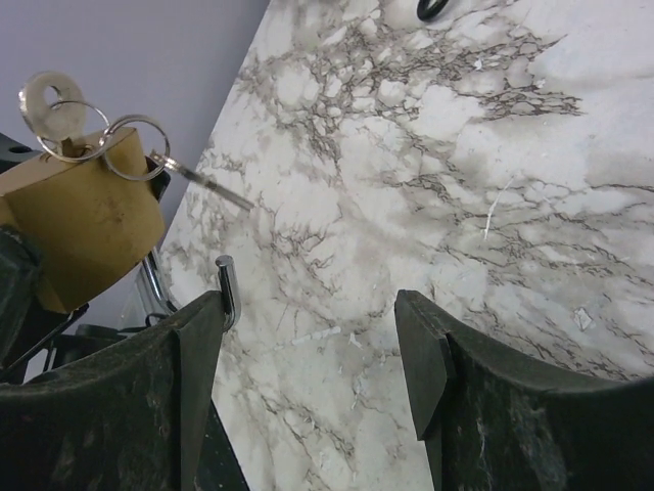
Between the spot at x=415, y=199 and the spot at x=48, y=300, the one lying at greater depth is the spot at x=415, y=199.
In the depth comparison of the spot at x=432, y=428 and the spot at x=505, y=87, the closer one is the spot at x=432, y=428.
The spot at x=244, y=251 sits 18.7 inches from the camera.
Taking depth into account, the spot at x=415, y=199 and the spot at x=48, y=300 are 9.6 inches apart.
